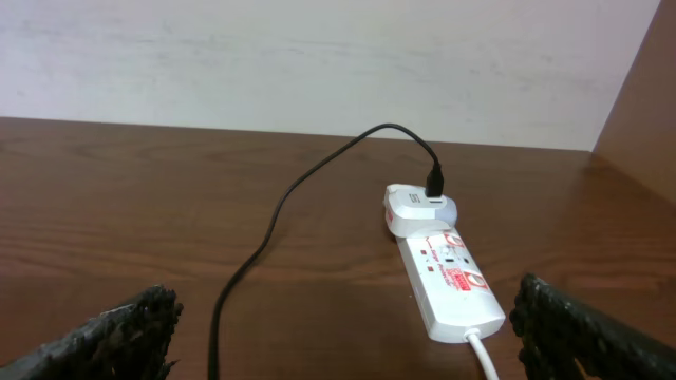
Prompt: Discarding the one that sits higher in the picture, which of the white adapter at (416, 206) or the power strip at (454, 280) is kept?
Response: The power strip

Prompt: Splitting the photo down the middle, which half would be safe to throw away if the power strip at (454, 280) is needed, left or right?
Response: Left

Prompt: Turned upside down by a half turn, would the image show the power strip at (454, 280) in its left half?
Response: Yes

